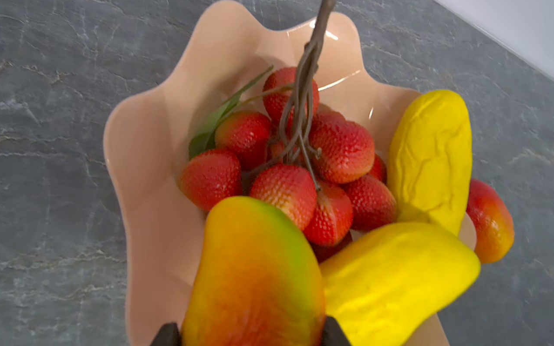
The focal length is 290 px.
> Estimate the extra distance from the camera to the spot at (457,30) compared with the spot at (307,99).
28.2 centimetres
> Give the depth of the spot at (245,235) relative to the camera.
8.7 centimetres
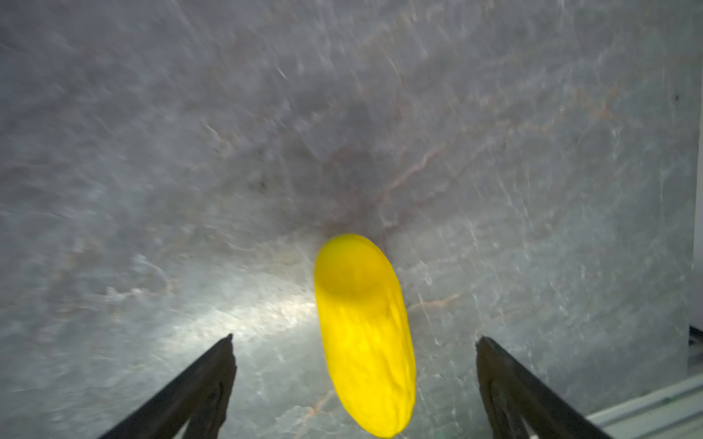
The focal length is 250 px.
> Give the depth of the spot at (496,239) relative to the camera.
18.7 centimetres
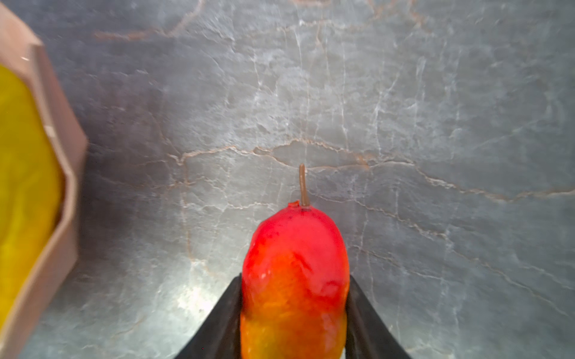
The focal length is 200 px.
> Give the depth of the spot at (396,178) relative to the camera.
11.8 centimetres
